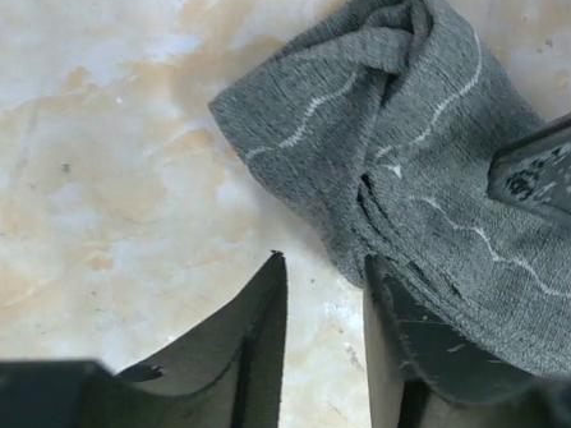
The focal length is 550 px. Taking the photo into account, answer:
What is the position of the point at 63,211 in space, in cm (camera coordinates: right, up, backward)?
(-6.4, 0.1, -16.4)

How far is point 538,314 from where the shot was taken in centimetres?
18.0

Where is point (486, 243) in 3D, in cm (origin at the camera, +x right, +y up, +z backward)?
(6.7, -1.0, -18.1)

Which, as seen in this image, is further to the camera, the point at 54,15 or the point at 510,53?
the point at 510,53

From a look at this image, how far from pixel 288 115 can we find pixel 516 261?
9.4 cm

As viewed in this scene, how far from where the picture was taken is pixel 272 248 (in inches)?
7.18

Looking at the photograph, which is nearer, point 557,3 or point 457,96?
point 457,96

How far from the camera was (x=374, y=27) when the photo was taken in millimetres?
154

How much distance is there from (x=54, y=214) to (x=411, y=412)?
0.427ft

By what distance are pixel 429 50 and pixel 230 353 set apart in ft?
0.342

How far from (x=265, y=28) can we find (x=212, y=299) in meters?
0.087

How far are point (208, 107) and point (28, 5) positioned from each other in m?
0.055

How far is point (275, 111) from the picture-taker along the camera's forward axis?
0.152m

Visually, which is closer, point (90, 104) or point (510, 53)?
point (90, 104)

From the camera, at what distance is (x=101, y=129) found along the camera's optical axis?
0.162 m

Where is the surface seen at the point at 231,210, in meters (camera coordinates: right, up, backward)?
(-0.017, 0.001, -0.177)

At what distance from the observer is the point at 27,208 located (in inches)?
6.37

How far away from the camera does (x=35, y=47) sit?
154mm

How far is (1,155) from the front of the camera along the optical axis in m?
0.157

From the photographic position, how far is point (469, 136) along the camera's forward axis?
0.543 feet

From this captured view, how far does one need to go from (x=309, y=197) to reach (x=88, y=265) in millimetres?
70
